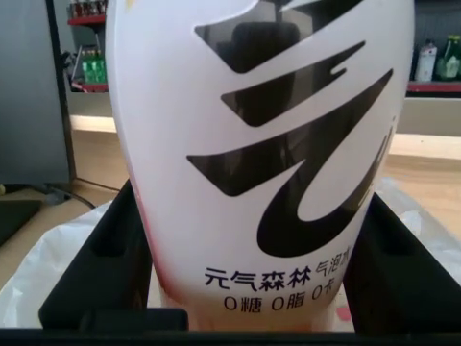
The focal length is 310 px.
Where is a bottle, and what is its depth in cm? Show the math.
Position in the image: (427, 53)
Endpoints: (423, 81), (430, 39)
Size in the image = sqrt((430 - 423)^2 + (81 - 39)^2) = 43 px
Physical size ≈ 17.9 cm
Depth = focal length * physical size / size in the image = 310 * 17.9 / 43 = 129.0 cm
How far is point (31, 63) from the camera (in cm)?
35.6
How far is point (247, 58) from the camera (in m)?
0.05
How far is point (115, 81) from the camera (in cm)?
6.3
